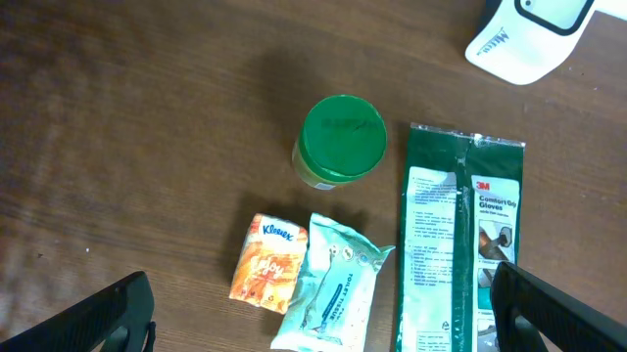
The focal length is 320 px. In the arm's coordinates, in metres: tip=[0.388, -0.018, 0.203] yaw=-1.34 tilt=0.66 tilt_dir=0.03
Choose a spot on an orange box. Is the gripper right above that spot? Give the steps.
Orange box: pixel (275, 243)
Spot straight below the gripper: (279, 255)
Error right in the picture ≈ -0.004 m
Error up in the picture ≈ 0.009 m
Picture right, in the arm's axes = (cos(yaw), sin(yaw)) = (cos(-1.34), sin(-1.34)) = (0.229, -0.973)
Picture up, in the arm's axes = (-sin(yaw), cos(yaw)) = (0.973, 0.229)
Move = error right × picture right + error up × picture up = -0.004 × (0.229, -0.973) + 0.009 × (0.973, 0.229) = (0.008, 0.006) m
Goal = tip + move = (0.388, -0.018) + (0.008, 0.006) = (0.396, -0.012) m
Distance to move = √(0.008² + 0.006²) = 0.010 m
Lined up (within 0.02 m)? 0.010 < 0.02, so yes
